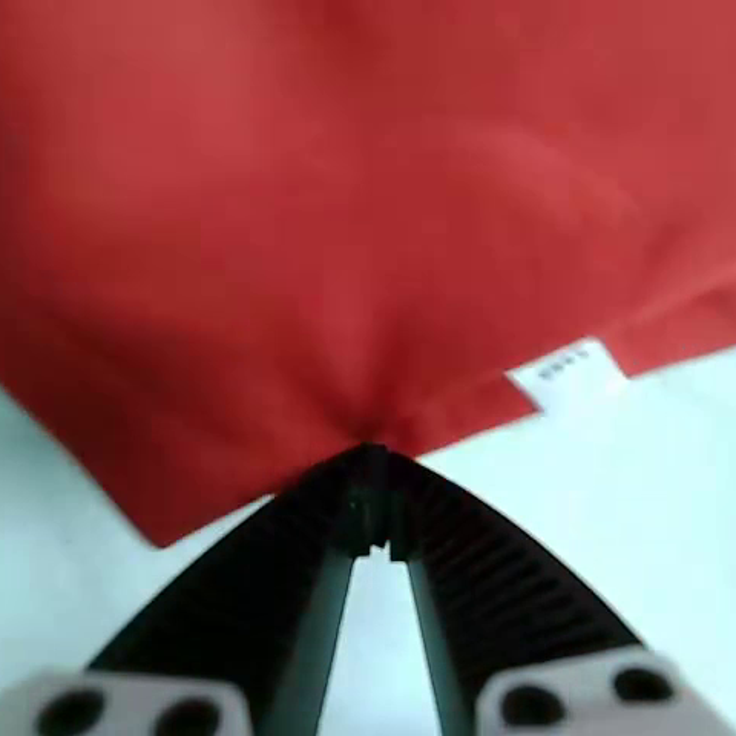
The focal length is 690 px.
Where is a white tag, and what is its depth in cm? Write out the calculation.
Pixel: (580, 374)
Opposite edges: (529, 397), (613, 361)
Size in the image = √((613 − 529)² + (397 − 361)²) = 91 px
Physical size ≈ 1.6 cm
Depth = focal length × physical size / size in the image = 690 × 1.6 / 91 = 12.1 cm
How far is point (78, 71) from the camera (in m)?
0.10
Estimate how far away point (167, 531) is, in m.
0.14
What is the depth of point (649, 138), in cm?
11.4
